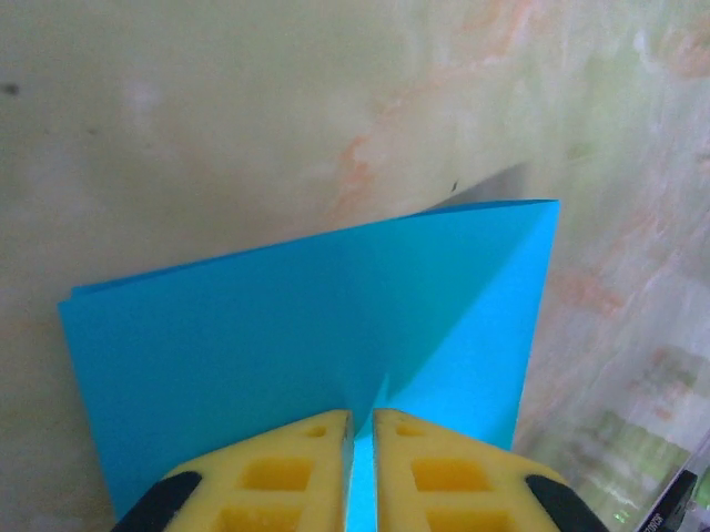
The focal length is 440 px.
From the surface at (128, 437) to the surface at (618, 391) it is 221 mm.
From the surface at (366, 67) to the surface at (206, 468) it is 68 mm.
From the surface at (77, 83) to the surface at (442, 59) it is 60 mm.
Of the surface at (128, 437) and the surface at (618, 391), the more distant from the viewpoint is the surface at (618, 391).
